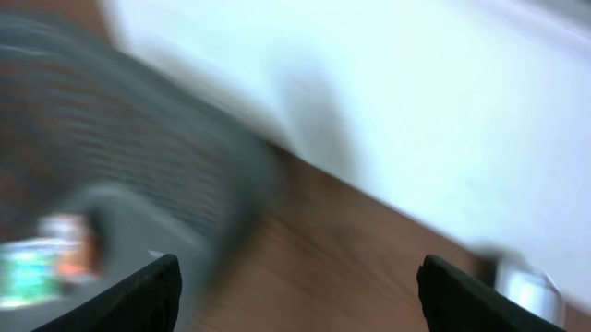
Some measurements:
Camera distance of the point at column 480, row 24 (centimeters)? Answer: 27.8 centimeters.
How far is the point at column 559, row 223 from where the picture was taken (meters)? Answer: 0.413 meters.
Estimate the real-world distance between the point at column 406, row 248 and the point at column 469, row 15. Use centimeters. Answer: 37.3 centimeters.
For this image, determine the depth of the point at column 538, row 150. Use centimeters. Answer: 34.6 centimeters.
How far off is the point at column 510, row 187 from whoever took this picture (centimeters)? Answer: 40.2 centimeters.
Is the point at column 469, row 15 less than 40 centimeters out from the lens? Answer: Yep.
